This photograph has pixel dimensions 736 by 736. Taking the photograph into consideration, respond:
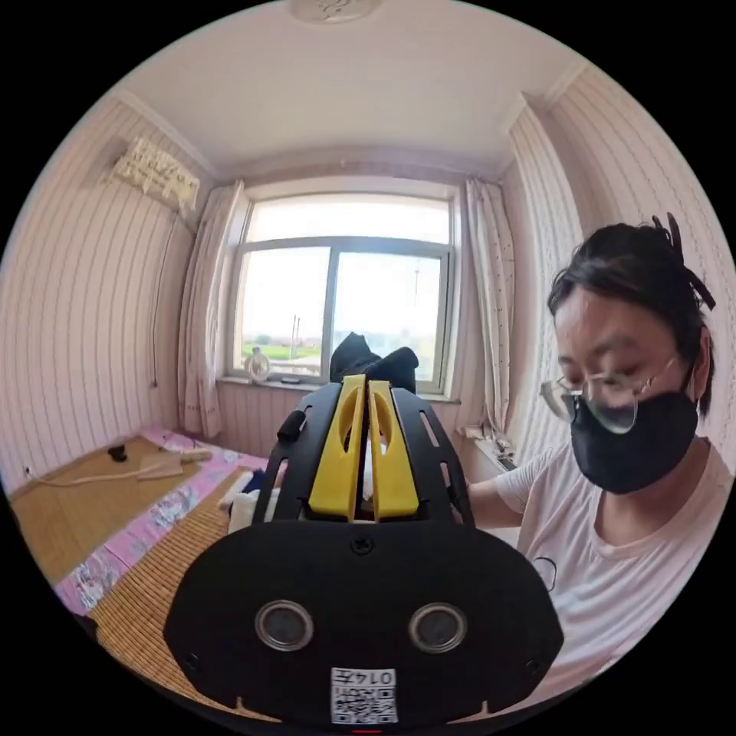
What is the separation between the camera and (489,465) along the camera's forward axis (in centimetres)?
172.2

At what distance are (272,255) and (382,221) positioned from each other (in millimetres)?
1365

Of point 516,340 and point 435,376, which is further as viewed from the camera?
point 435,376

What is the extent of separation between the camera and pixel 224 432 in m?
2.314

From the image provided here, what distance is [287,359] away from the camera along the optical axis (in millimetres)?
2376

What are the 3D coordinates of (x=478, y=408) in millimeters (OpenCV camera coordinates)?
(1177, 344, 2178)

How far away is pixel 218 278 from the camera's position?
1.962 meters

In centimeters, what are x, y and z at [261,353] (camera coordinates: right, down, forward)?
(-122.3, -26.4, 224.0)

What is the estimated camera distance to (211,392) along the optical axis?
2.098 meters

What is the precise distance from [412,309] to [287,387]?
5.209 ft

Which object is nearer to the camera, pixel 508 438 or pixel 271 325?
pixel 508 438

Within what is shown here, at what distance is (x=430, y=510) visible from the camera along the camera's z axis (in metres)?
0.059

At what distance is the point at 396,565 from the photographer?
0.136 feet

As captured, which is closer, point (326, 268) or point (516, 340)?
point (516, 340)

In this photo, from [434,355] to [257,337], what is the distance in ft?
6.836

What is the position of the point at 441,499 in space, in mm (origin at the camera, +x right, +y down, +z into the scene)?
(23, 40, 62)

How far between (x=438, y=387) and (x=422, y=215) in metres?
2.023

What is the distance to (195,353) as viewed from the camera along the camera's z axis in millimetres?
1932

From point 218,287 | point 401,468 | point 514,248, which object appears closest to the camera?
point 401,468

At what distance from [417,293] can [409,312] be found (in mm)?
238

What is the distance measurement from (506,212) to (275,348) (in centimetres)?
293.0

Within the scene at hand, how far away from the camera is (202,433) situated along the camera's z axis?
2112 millimetres

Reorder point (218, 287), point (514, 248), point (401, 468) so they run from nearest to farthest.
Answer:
point (401, 468) → point (514, 248) → point (218, 287)
